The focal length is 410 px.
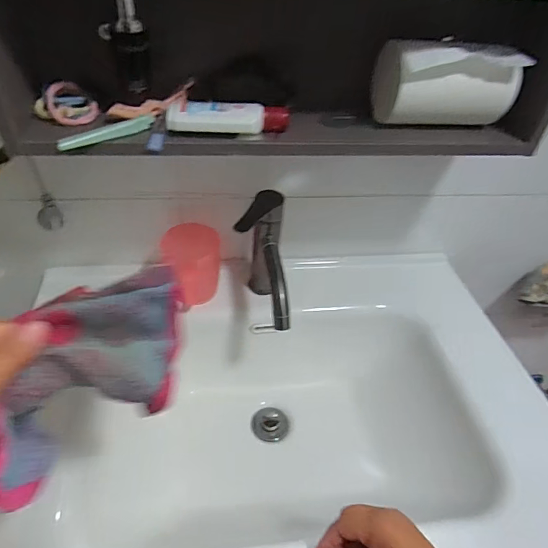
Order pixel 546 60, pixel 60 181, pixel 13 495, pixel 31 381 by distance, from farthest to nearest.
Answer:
pixel 60 181 → pixel 546 60 → pixel 31 381 → pixel 13 495

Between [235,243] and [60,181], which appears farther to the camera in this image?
[235,243]

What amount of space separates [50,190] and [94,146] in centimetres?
18.7

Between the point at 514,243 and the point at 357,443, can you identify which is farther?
the point at 514,243

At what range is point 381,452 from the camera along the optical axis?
66.6 centimetres

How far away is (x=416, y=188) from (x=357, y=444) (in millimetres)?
445

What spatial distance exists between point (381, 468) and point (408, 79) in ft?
1.844

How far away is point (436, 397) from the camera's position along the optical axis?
25.05 inches

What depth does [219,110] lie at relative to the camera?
1.523 ft

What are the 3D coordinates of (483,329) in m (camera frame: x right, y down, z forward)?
(0.331, 0.088, 0.657)

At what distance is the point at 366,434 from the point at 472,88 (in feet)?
1.733

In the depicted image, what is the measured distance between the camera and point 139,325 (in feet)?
1.014

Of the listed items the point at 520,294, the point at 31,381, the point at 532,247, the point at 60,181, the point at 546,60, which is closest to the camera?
the point at 31,381

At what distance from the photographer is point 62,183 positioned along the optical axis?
0.574 metres

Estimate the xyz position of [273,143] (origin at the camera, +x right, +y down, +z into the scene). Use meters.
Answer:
(-0.001, -0.151, 0.480)

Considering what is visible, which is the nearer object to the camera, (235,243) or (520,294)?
(235,243)

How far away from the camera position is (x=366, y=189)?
0.725 meters

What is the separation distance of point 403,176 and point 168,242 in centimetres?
41.0

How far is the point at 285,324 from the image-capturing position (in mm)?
543

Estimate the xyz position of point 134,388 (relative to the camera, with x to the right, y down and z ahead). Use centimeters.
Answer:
(-9.4, 7.7, 27.4)

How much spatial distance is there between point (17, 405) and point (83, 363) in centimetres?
4.5

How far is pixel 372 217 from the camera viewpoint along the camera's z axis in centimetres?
74.9

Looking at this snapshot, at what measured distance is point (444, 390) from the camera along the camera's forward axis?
0.629 metres
